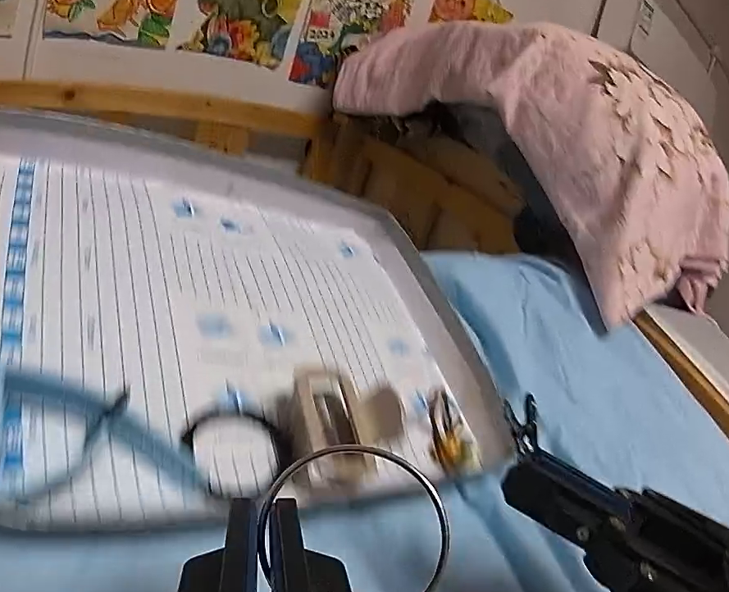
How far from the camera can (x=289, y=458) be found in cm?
23.5

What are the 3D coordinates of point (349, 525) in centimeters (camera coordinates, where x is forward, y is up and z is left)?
(23.5, -11.4, 0.5)

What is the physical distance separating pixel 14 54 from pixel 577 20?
1.523 metres

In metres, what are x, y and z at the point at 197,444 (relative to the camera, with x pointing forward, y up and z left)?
(0.211, -0.067, 0.075)

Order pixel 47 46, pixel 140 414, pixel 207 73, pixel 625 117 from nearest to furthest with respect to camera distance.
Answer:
pixel 140 414
pixel 625 117
pixel 47 46
pixel 207 73

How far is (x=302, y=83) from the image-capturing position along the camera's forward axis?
42.93 inches

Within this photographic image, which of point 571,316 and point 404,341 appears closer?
point 404,341

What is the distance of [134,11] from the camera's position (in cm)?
82.5

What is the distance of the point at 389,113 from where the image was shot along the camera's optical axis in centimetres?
93.9

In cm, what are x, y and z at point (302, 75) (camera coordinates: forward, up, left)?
(107.8, 51.0, 11.7)

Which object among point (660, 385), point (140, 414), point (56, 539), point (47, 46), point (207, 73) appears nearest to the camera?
point (56, 539)

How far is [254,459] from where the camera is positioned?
8.89 inches

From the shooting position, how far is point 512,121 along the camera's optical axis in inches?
26.29

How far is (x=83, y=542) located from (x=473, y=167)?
0.853 meters

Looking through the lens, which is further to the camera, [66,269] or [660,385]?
[660,385]

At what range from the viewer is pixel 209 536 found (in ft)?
0.614

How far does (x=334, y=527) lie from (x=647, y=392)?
15.24 inches

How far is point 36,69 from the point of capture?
0.779 m

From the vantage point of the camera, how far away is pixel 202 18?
0.903 m

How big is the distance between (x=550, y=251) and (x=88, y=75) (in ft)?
2.946

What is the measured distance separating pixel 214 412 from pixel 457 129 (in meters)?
0.820

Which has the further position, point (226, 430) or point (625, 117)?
point (625, 117)

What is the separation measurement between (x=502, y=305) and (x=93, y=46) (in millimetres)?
891
